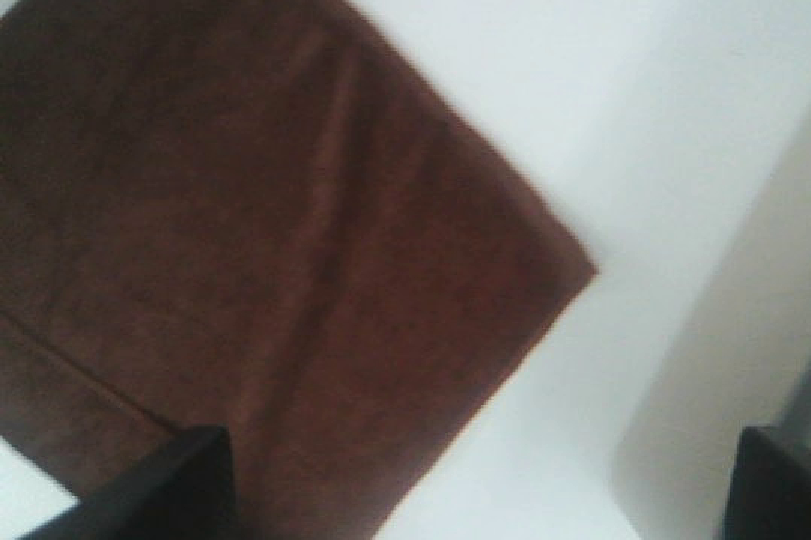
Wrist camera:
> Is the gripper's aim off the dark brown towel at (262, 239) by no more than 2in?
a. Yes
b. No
b
